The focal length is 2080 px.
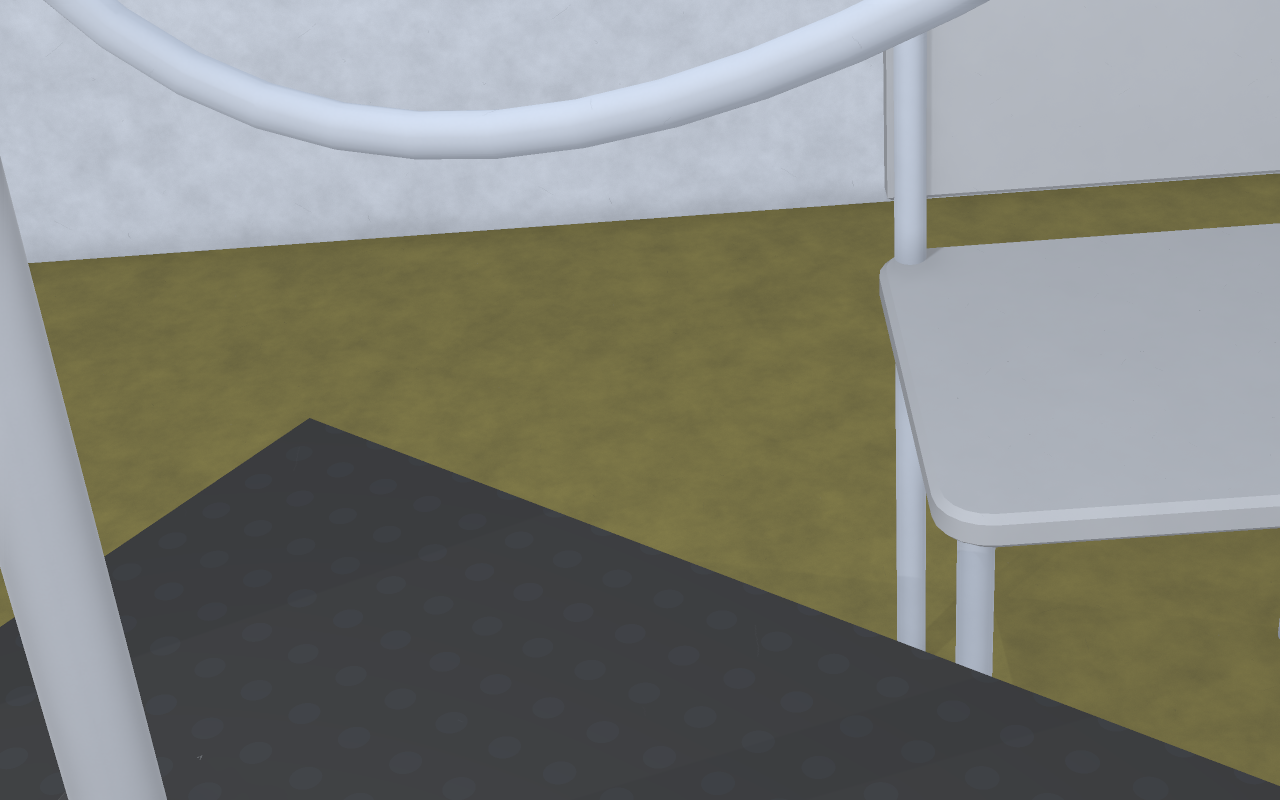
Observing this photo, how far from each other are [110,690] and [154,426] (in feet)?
6.65

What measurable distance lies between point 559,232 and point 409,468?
2.06 metres

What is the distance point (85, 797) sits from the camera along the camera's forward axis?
60.5 cm

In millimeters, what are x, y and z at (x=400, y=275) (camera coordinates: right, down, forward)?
(-328, -171, 2851)

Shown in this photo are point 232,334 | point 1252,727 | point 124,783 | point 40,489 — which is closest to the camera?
point 40,489

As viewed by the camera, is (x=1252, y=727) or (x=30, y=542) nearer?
(x=30, y=542)

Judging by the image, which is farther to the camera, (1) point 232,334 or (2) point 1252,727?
(1) point 232,334

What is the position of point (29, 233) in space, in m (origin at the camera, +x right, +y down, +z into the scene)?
(-0.862, -0.235, 2.937)

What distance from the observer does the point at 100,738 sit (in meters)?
0.59

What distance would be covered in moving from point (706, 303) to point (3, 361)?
2.21 meters

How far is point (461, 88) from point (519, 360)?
1.415ft

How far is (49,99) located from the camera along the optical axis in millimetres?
2829

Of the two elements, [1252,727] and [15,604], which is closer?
[15,604]

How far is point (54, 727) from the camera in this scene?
1.946 ft

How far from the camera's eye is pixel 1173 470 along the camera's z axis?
153.6 centimetres

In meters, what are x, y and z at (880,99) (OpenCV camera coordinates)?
(0.330, -0.412, 2.851)

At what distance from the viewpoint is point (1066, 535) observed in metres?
1.51

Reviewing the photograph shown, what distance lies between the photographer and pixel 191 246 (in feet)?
9.69

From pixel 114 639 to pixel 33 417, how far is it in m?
0.08

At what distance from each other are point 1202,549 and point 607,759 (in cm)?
160.4

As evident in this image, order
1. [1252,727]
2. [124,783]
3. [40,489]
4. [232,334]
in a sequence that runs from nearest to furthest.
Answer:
[40,489], [124,783], [1252,727], [232,334]

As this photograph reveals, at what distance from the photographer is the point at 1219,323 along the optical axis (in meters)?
1.71

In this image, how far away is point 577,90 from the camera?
283.6 centimetres
